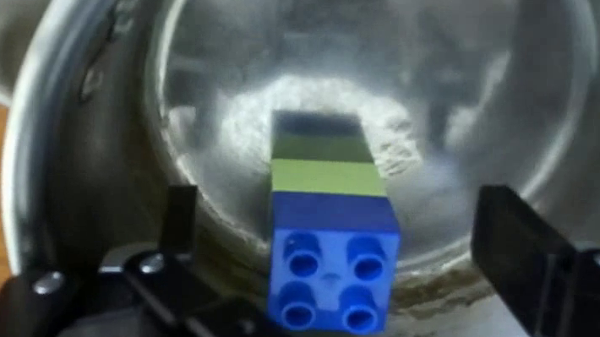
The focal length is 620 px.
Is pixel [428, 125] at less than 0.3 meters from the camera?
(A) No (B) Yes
B
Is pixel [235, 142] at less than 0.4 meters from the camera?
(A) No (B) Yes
B
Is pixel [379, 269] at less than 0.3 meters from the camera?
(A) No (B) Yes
B
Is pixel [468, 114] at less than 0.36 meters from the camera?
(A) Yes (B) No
A
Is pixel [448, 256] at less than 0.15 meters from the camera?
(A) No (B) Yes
A
